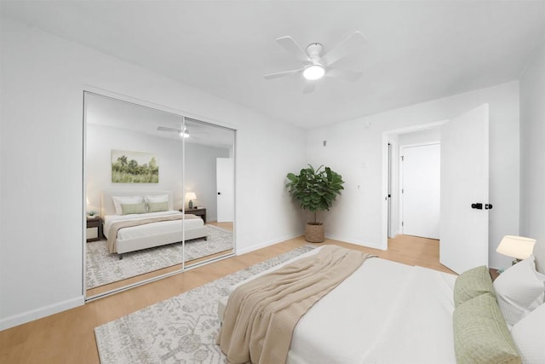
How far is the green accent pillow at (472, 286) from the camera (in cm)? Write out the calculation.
Edges: (453, 290), (492, 281)
Actual size: about 25.1 cm
Size in pixels = sqrt((492 - 453)^2 + (290 - 281)^2) = 40 px
Focal length: about 210 px
Depth = focal length * actual size / size in pixels = 210 * 25.1 / 40 = 131.8 cm
